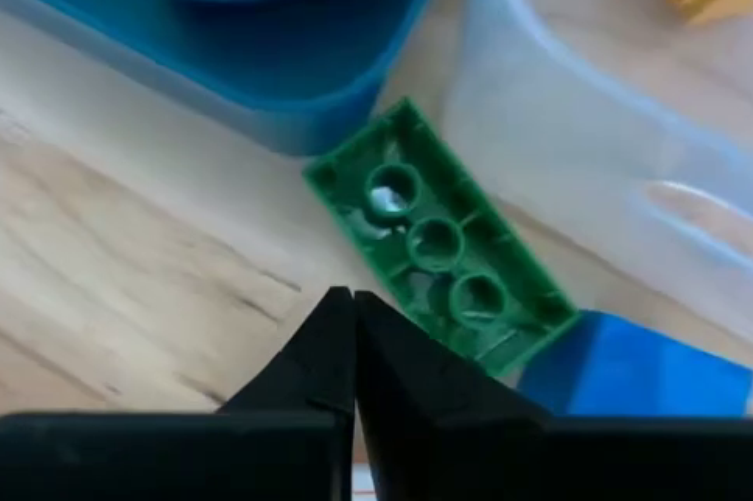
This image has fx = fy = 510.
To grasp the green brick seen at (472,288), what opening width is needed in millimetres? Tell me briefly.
Looks like 31 mm.
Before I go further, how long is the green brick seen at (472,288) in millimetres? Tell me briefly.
Estimated 64 mm.
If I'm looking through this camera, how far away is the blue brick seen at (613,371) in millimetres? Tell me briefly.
About 101 mm.
